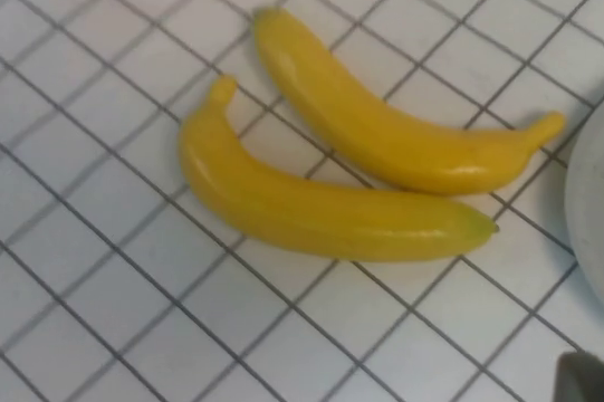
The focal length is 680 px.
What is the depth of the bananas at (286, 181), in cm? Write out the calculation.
Actual size ≈ 14.8 cm
Edges: (181, 125), (431, 259)
Size in pixels = √((431 − 181)² + (259 − 125)²) = 284 px
Depth = focal length × actual size / size in pixels = 680 × 14.8 / 284 = 35.4 cm
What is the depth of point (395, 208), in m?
0.336
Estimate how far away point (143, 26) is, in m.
0.415
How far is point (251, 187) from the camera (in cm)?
33.8
